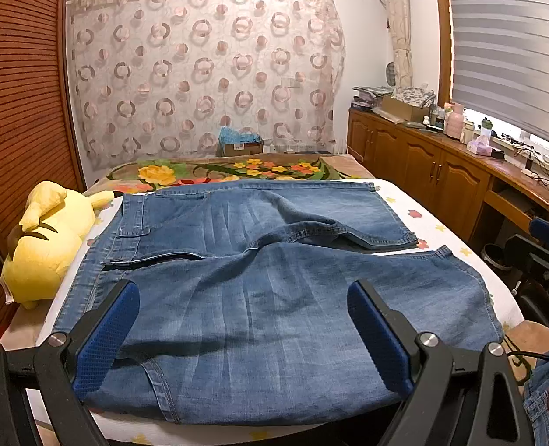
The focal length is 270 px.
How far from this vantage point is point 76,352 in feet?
0.183

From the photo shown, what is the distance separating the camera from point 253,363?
0.221 m

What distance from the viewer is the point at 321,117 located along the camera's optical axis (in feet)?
7.191

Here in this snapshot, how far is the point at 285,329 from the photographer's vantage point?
0.261 metres

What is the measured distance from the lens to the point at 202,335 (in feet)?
0.755

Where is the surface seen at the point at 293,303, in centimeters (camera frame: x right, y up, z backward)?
(2.2, -8.8, -28.8)

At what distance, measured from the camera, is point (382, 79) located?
7.066ft

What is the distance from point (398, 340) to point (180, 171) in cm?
137.1

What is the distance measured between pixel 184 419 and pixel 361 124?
2.338 m

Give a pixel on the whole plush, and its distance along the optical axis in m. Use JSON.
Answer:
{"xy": [43, 242], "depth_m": 0.435}

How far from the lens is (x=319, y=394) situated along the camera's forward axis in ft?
0.630

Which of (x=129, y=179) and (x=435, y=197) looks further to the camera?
(x=435, y=197)

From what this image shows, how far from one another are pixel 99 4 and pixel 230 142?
1.600 meters

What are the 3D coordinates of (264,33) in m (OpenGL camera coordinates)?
(-0.034, 1.474, -1.740)

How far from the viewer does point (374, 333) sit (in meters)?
0.086

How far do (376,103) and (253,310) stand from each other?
2175 mm

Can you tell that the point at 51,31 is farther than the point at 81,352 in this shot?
Yes

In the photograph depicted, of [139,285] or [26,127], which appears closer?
[139,285]

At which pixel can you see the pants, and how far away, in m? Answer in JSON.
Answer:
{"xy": [258, 281], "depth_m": 0.302}
